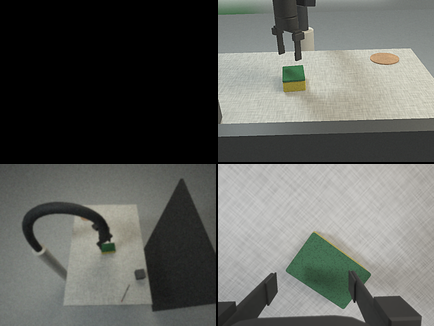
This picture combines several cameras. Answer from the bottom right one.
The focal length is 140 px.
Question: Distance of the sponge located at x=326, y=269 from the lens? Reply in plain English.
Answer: The sponge located at x=326, y=269 sits 183mm from the camera.

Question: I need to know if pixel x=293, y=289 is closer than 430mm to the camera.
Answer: Yes

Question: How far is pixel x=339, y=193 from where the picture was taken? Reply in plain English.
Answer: The depth at pixel x=339, y=193 is 205mm.

